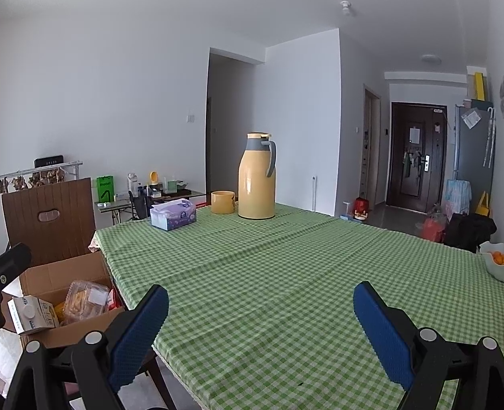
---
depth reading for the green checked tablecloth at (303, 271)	52 centimetres
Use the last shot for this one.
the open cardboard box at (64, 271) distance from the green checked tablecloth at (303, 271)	64 centimetres
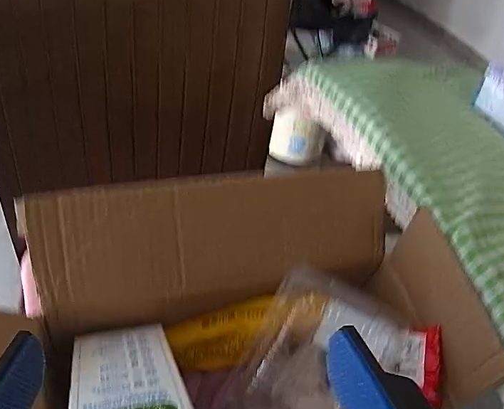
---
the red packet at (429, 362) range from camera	32 centimetres
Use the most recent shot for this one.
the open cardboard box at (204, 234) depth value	31 centimetres
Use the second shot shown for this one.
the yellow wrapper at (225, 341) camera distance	35 centimetres
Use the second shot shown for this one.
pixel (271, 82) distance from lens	55 centimetres
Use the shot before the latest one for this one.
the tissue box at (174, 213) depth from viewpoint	77 centimetres
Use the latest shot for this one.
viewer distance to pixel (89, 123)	49 centimetres
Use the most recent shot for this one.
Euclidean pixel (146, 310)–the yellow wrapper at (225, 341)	8 centimetres
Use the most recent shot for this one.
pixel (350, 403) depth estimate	10 centimetres
